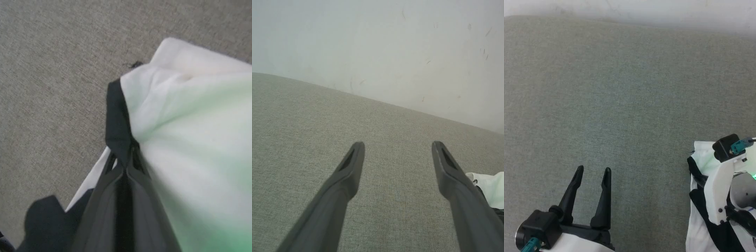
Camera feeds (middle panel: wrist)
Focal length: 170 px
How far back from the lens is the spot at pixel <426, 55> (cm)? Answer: 53.7 cm
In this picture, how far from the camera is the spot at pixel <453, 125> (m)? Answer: 0.440 m
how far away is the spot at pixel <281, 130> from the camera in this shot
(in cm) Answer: 29.3 cm
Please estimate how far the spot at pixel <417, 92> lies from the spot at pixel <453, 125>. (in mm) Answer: 217 mm
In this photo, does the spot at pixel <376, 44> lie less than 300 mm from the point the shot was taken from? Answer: no
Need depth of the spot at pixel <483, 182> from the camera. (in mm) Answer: 232 mm
